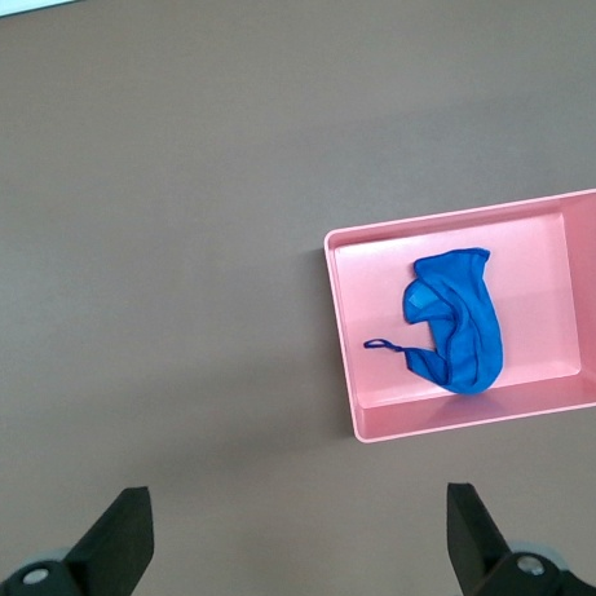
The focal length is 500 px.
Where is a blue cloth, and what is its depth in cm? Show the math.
Location: (459, 321)
Edges: (422, 377), (489, 253)
Span in pixels = √((489 - 422)² + (377 - 253)²) = 141 px
Actual span ≈ 18.0 cm
Depth = focal length · actual span / span in pixels = 500 · 18.0 / 141 = 63.8 cm
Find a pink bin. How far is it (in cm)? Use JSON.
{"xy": [343, 336], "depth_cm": 57.8}
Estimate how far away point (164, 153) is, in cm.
63.5
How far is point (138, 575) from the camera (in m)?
0.14
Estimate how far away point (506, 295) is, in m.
0.65
